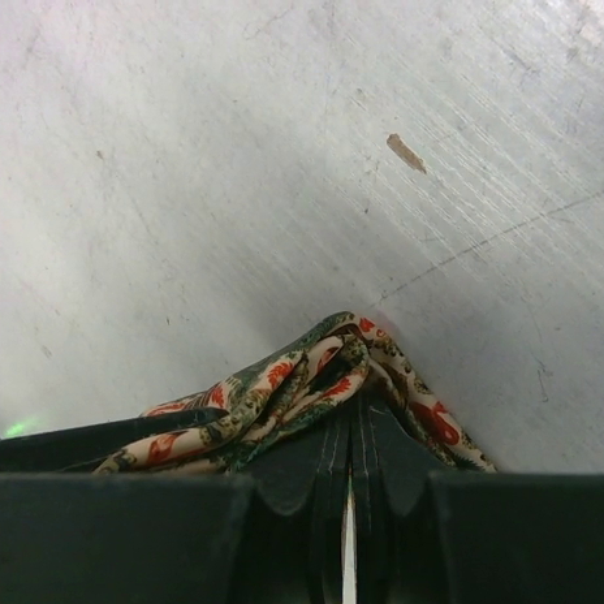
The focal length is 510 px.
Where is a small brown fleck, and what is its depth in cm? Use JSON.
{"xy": [395, 142], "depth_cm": 12.3}
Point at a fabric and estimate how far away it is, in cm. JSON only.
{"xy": [284, 393], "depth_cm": 11.0}
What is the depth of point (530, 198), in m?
0.110
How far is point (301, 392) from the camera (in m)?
0.114
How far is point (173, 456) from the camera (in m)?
0.088
